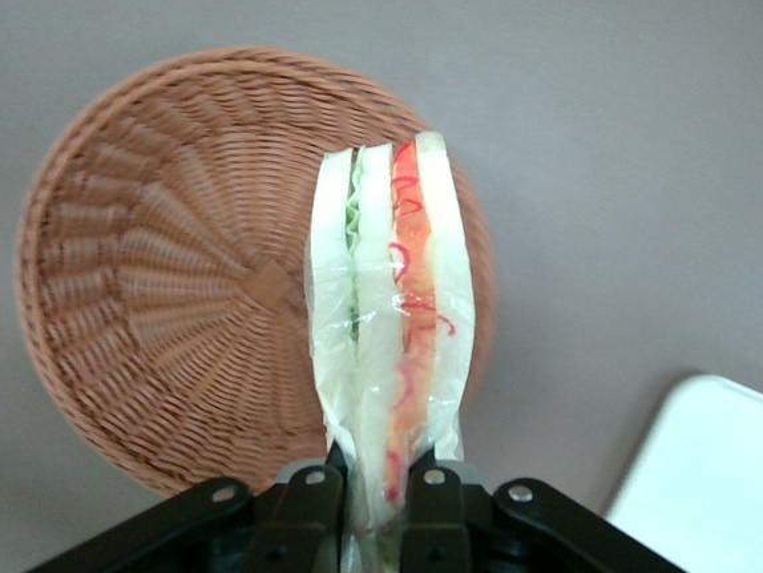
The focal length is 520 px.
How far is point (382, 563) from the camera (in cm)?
11.9
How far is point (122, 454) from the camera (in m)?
0.33
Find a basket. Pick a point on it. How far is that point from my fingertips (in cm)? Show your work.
Where the fingertips would meet: pixel (390, 436), depth: about 16.3 cm
Basket: pixel (164, 230), depth: about 35.3 cm
Forward = object depth - fingertip depth = 35.3 - 16.3 = 19.0 cm
Right of the fingertips: about -17.0 cm
Down from the fingertips: about -8.1 cm
Total distance = sqrt(forward^2 + right^2 + down^2) = sqrt(19.0^2 + (-17.0)^2 + (-8.1)^2) = 26.8 cm
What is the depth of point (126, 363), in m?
0.35
